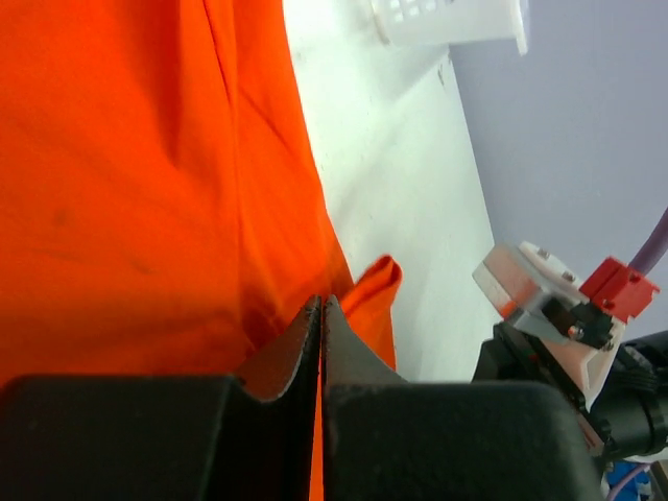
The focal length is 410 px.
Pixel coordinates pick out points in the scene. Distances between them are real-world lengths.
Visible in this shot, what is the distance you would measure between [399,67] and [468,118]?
341 mm

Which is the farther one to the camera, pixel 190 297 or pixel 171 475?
pixel 190 297

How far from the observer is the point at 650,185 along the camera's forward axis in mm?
634

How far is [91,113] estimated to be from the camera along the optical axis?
0.115 m

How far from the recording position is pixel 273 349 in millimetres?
96

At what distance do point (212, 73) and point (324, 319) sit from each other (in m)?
0.099

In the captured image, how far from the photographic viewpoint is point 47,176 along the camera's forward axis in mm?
104

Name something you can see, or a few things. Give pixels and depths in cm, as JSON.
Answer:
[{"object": "orange fabric", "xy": [157, 167], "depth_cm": 13.2}]

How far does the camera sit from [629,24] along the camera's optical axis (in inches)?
20.87

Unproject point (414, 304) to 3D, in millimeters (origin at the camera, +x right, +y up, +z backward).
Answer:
(60, -41, -332)

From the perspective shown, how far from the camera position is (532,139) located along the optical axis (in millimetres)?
650

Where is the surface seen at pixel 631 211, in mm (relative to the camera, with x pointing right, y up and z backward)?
(483, 70, -667)

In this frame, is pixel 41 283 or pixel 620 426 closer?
pixel 41 283

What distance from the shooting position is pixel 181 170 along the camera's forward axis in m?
0.139

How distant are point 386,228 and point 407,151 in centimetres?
9.7

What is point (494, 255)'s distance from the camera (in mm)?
194

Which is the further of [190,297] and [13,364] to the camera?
[190,297]

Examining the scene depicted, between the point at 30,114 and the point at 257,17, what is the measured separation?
10.2 cm
